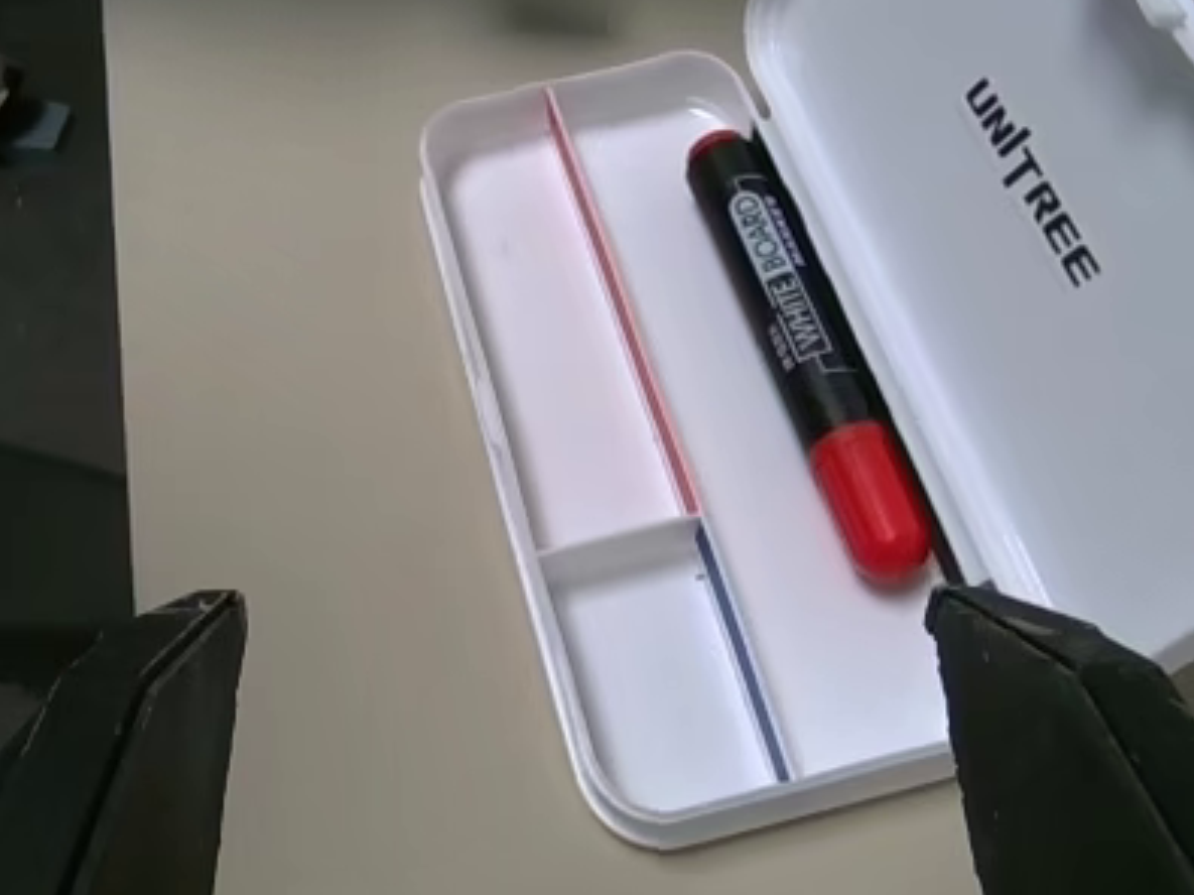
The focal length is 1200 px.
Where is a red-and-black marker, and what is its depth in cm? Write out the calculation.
Pixel: (859, 467)
Edges: (773, 372), (851, 339)
Size in pixels = sqrt((851 - 773)**2 + (372 - 339)**2) = 85 px
Physical size ~ 1.9 cm
Distance from the camera = focal length * physical size / size in pixels = 1200 * 1.9 / 85 = 26.8 cm
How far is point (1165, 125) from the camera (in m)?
0.20
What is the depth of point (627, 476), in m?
0.27
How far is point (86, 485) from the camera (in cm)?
50.0
